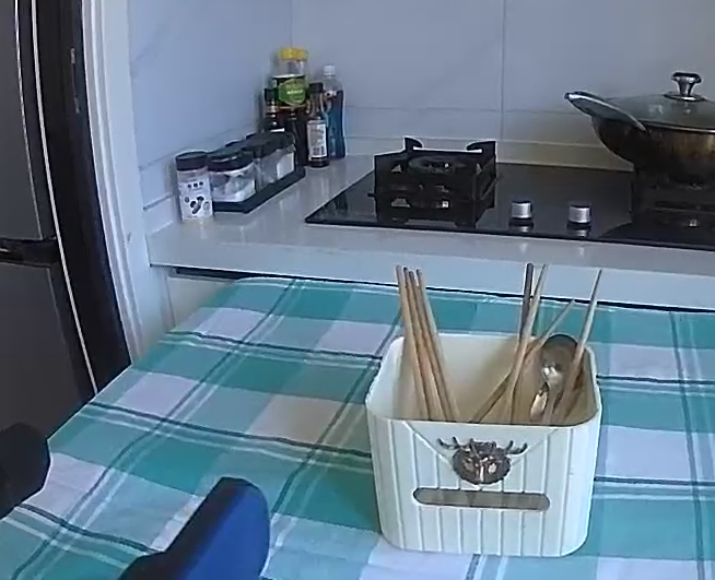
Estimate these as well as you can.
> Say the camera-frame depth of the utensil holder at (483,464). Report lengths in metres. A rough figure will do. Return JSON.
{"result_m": 0.44}
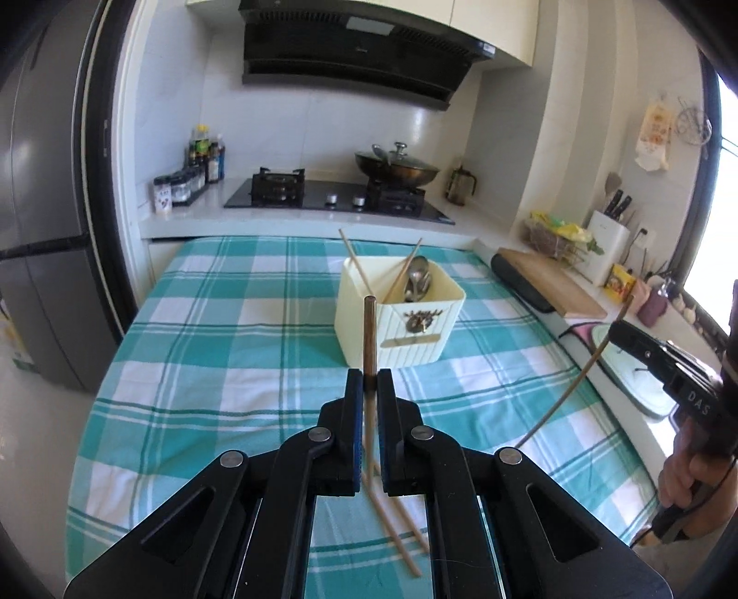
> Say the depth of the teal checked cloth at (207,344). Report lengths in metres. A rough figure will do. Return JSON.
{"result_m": 0.39}
